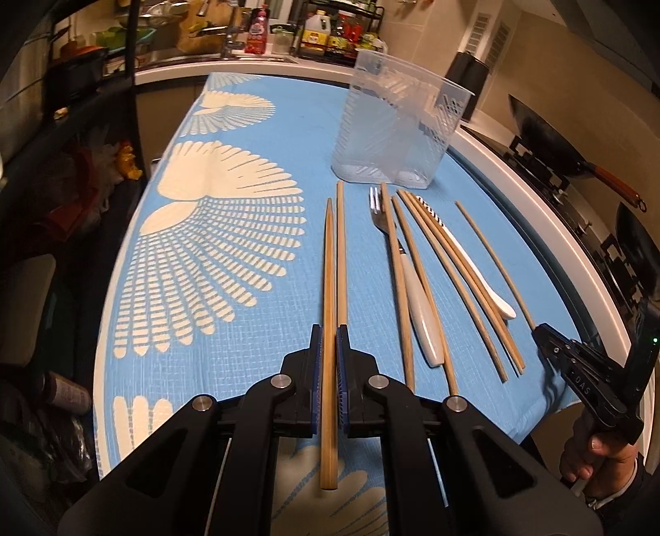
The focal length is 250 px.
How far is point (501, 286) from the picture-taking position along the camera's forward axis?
0.240 metres

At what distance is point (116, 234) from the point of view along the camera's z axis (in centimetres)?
51.9

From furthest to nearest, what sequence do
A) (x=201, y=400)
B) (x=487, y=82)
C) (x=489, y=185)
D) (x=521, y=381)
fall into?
(x=487, y=82)
(x=489, y=185)
(x=521, y=381)
(x=201, y=400)

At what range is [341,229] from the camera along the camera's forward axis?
22.5 centimetres

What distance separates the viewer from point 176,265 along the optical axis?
16.0 cm

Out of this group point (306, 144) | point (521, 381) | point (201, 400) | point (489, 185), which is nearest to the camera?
point (201, 400)

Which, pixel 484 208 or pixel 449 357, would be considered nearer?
pixel 449 357

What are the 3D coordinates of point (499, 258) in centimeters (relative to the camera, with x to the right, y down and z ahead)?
(21.5, -1.2, 27.3)

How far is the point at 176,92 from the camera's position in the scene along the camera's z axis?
55.0 centimetres

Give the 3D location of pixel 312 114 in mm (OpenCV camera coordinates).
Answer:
(-35, -293, 419)

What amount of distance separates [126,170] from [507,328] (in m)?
1.060

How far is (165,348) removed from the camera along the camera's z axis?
0.123 metres

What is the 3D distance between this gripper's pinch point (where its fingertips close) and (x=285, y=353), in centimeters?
3.5

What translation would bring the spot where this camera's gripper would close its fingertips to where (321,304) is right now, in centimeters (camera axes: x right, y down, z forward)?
(-0.6, -1.0, 4.5)

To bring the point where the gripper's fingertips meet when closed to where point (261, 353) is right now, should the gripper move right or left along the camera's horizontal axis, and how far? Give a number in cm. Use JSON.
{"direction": "left", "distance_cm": 4.1}

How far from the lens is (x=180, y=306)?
0.143m

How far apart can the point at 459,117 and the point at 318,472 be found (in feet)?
1.232

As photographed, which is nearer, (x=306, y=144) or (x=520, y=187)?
(x=306, y=144)

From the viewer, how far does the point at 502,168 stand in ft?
1.273

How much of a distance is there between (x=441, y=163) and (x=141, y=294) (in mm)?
497

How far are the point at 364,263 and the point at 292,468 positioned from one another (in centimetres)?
16.1

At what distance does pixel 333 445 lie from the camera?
4.01 inches

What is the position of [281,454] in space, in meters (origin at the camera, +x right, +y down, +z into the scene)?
(-0.026, 0.097, 0.104)

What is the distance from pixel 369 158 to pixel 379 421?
272mm

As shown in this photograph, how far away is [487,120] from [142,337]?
133.2cm

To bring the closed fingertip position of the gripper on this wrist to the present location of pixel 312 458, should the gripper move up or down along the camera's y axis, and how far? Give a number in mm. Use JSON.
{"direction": "down", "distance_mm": 65}

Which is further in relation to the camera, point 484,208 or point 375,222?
point 484,208
